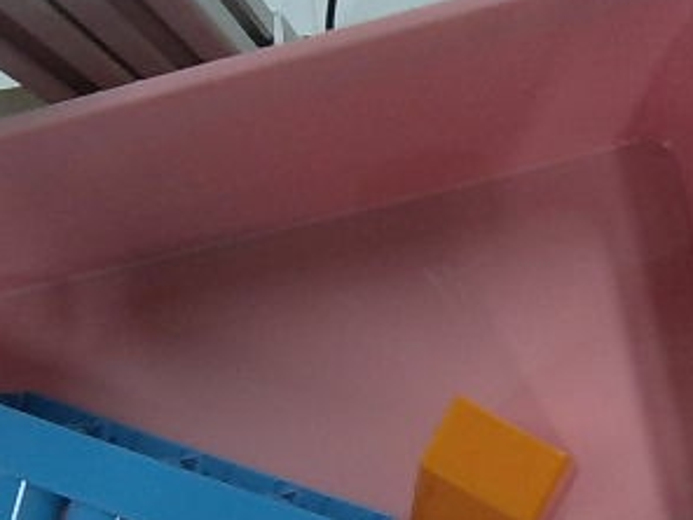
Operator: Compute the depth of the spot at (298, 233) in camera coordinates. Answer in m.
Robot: 0.35 m
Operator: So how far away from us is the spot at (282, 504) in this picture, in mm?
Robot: 295 mm
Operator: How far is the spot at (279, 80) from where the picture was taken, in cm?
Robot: 25 cm
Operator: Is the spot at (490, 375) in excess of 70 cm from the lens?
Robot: No
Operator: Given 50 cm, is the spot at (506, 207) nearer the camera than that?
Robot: Yes
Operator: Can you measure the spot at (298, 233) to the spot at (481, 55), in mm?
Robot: 109 mm
